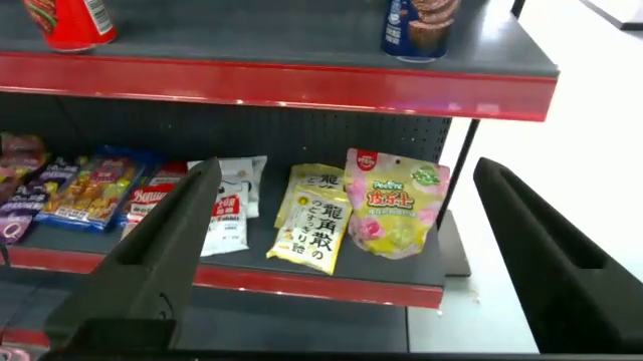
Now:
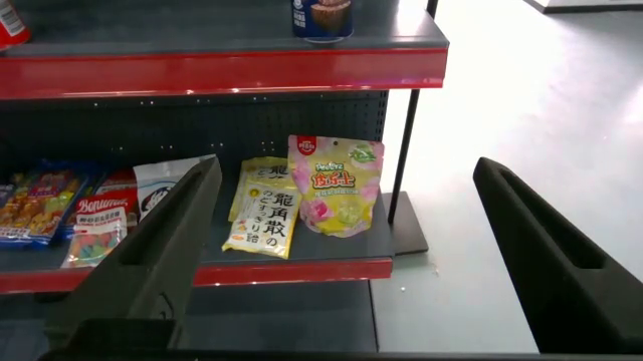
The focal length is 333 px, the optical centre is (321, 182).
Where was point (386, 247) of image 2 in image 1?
[437, 275]
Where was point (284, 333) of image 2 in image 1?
[314, 344]
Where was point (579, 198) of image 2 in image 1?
out of view
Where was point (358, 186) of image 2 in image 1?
[416, 208]
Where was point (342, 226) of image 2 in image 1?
[392, 247]
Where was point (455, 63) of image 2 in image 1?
hidden
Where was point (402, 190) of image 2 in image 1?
[448, 209]
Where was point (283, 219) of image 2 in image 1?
[331, 232]
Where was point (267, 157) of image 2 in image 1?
[318, 165]
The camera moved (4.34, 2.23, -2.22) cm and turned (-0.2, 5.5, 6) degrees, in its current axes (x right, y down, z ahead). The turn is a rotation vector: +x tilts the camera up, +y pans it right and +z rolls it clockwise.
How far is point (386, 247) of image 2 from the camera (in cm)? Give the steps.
In image 1: (437, 275)
Lens distortion: small
Corrected for the turn = (437, 275) rotated by (0.2, -5.5, -6) degrees = (411, 260)
Shift in x = 411 − 386 = 25 px
Pixels from centre = 411 − 321 = 90 px
Depth = (focal length × move right − pixels from centre × move ahead) / shift = (333 × 4.34 − 90 × (-2.22)) / 25 = (1445.22 − (-199.8)) / 25 = 1645.02 / 25 = 65.8 cm
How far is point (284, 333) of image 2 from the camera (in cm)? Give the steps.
In image 1: (314, 344)
Lens distortion: small
Corrected for the turn = (314, 344) rotated by (0.2, -5.5, -6) degrees = (299, 345)
Shift in x = 299 − 284 = 15 px
Pixels from centre = 299 − 321 = -22 px
Depth = (focal length × move right − pixels from centre × move ahead) / shift = (333 × 4.34 − (-22) × (-2.22)) / 15 = (1445.22 − 48.84) / 15 = 1396.38 / 15 = 93.1 cm
